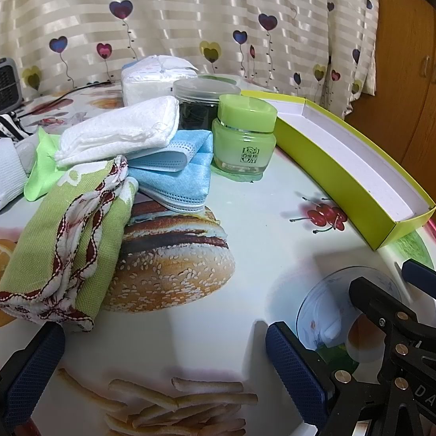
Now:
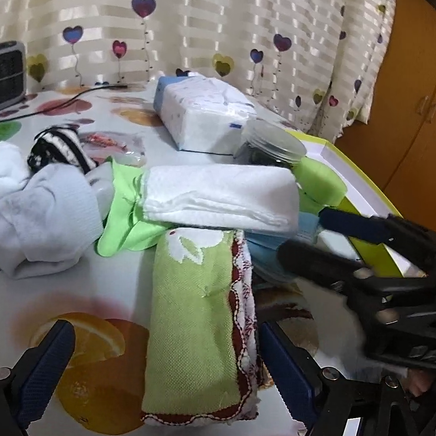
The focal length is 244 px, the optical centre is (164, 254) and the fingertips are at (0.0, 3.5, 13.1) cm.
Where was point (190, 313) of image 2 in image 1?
[48, 219]
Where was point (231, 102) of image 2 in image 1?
[168, 69]
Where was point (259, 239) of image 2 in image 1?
[145, 163]
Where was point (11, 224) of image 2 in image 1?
out of view
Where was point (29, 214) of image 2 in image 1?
out of view
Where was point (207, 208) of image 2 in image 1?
[92, 144]
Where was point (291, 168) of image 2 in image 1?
[217, 108]
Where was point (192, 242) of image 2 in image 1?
[77, 171]
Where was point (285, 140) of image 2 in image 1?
[216, 86]
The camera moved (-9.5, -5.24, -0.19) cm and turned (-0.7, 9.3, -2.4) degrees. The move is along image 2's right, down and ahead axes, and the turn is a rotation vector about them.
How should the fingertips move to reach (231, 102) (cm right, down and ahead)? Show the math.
In image 1: (168, 69)
Lens distortion: too large to triangulate
Depth by eye ≈ 22.1 cm
Right of the camera ≈ 7.3 cm
Down from the camera ≈ -16.5 cm
Offset = (right, down, depth) - fingertips = (7.3, -16.5, 22.1) - (0.0, 3.5, 13.1) = (7.3, -20.0, 9.0) cm
Between the fingers? no
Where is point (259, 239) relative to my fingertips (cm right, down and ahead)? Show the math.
In image 1: (145, 163)
Lens distortion: small
Corrected for the turn = (145, 163) rotated by (0.7, -9.3, 2.4) degrees = (108, 156)
Disparity in x = 108 - 259 = -151 px
Pixels from centre = 108 - 164 = -56 px
Depth = (focal length * move right - pixels from centre * move ahead) / disparity = (244 * (-9.5) - (-56) * (-0.19)) / (-151) = (-2318 - 10.64) / (-151) = -2328.64 / (-151) = 15.4 cm
Right of the camera ≈ 6.3 cm
Down from the camera ≈ -1.0 cm
Offset = (right, down, depth) - fingertips = (6.3, -1.0, 15.4) - (0.0, 3.5, 13.1) = (6.3, -4.5, 2.3) cm
Between the fingers? no
